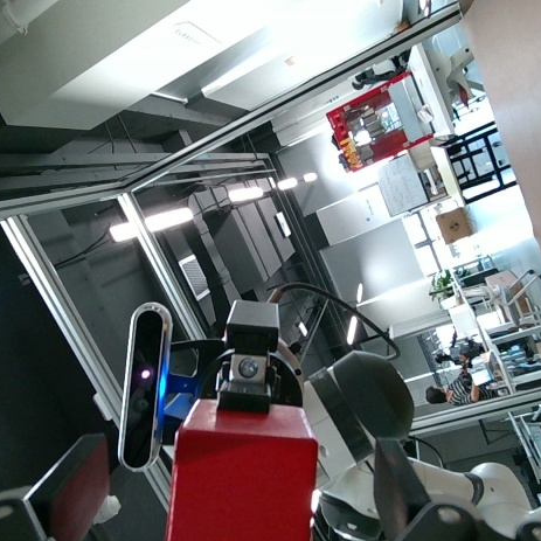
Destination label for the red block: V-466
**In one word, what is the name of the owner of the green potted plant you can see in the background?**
Unknown

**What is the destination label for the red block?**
V-466

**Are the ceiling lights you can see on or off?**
The ceiling lights are on.

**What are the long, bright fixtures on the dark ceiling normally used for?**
Lighting the room

